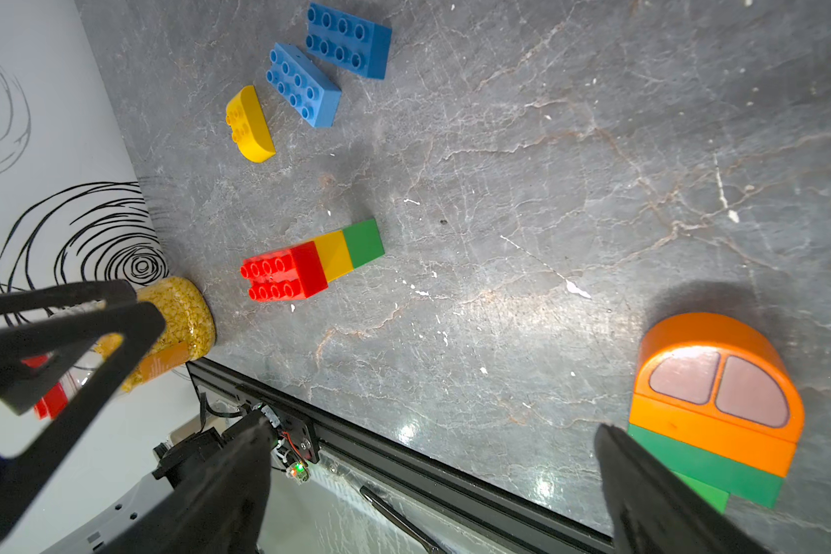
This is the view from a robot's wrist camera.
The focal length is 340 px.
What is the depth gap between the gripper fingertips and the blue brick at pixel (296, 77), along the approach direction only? roughly 0.235 m
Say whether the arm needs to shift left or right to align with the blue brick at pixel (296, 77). left
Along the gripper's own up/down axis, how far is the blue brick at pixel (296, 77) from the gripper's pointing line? 0.087 m up
